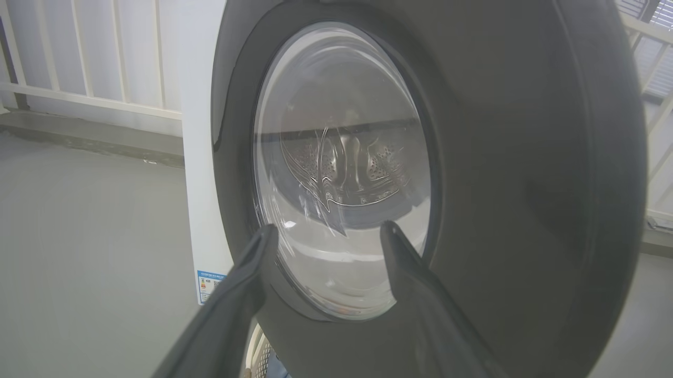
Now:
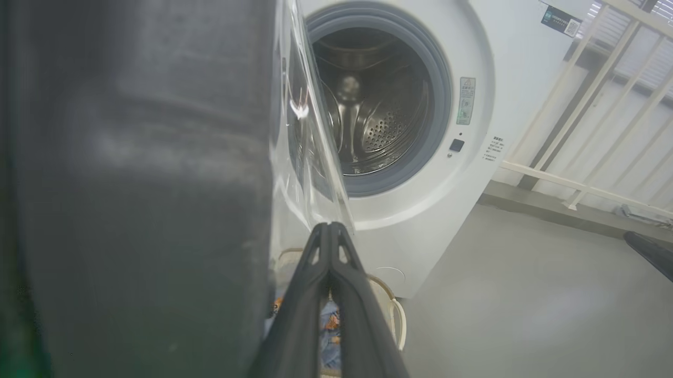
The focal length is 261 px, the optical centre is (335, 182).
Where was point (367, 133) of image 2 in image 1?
[370, 162]
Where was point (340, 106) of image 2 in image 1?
[343, 137]
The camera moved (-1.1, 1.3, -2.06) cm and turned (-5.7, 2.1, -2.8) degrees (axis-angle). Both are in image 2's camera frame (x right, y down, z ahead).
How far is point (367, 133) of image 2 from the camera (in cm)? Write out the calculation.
Same point in image 1: (370, 162)
Lens distortion: small
With the camera's turn undone = (370, 162) rotated by (5.7, -2.1, 2.8) degrees = (362, 137)
Shift in x = 362 − 367 = -5 px, too small to triangulate
Estimated depth ≈ 49.6 cm
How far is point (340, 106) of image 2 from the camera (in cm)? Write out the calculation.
Same point in image 1: (343, 137)
Lens distortion: small
With the camera's turn undone = (343, 137) rotated by (5.7, -2.1, 2.8) degrees = (336, 110)
Shift in x = 336 − 340 = -4 px, too small to triangulate
Estimated depth ≈ 46.8 cm
